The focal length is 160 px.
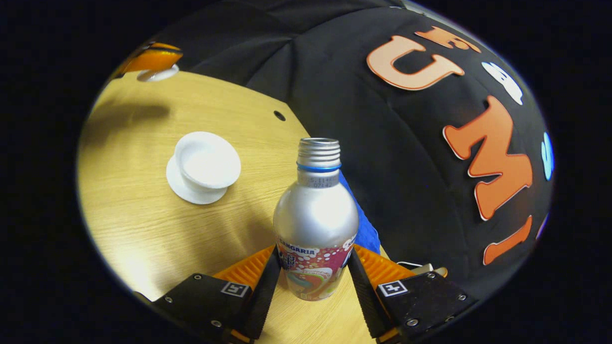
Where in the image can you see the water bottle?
(315,223)

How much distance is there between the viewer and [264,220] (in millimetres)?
228

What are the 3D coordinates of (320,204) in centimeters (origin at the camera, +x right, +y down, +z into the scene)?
(0.8, 2.1, 8.7)

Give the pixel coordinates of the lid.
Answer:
[159,73]

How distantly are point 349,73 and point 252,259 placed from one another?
1.915ft

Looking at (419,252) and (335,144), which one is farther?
(419,252)

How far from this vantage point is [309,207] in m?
0.086

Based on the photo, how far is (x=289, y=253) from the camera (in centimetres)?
9.4

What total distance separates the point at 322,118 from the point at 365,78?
0.228m

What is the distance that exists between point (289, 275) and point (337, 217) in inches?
3.12

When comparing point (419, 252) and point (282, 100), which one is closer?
point (419, 252)

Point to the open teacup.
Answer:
(208,160)

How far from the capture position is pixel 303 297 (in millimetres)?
114

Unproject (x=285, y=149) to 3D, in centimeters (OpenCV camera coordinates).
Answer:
(-5.1, -6.5, 39.5)

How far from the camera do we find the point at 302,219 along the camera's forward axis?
0.085 metres

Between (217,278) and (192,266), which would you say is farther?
(192,266)

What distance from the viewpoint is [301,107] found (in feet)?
1.837

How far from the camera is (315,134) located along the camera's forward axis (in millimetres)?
573

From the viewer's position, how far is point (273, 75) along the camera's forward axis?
50.2cm

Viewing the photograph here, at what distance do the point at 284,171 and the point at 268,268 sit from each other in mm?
259
